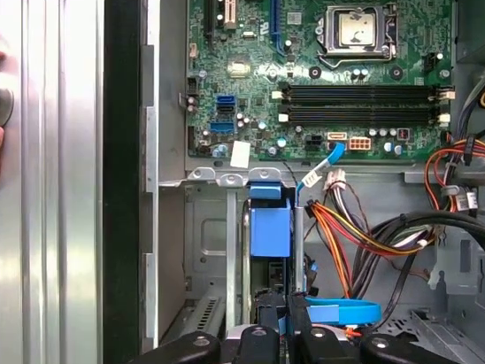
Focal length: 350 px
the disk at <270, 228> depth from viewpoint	19 cm
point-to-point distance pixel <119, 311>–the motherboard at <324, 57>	27 cm
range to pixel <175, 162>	31 cm
